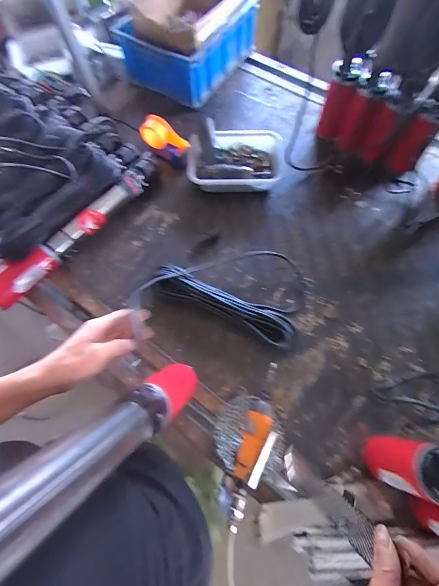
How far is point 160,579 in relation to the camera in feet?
1.018

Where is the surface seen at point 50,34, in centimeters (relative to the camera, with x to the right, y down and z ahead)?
(-58.3, -89.0, 98.6)

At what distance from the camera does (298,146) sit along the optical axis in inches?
35.15

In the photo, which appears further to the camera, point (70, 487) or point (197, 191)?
point (197, 191)

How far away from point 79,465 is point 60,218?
581 mm

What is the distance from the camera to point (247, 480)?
1.587 ft

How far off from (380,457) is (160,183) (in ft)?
2.679

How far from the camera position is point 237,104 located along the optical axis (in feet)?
3.117

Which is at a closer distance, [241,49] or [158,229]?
[158,229]

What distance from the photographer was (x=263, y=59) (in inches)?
41.20

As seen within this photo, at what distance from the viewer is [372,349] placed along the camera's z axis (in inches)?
25.21

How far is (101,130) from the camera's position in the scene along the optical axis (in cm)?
77.2

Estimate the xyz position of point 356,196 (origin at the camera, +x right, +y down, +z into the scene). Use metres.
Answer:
(0.383, -0.269, 0.798)

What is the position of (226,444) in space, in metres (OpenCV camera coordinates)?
(0.014, 0.287, 0.542)

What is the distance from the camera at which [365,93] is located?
0.733 metres

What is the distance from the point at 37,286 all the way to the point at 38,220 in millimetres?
155

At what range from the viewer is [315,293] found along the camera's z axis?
0.689 m

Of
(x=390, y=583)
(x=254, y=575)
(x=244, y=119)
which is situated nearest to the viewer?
(x=390, y=583)

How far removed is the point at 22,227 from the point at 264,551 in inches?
33.97

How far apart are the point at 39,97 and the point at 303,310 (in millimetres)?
1017

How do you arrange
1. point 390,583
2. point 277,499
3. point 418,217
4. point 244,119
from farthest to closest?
point 244,119 > point 418,217 > point 277,499 > point 390,583

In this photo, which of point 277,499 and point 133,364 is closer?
point 277,499

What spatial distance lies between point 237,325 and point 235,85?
2.823 feet
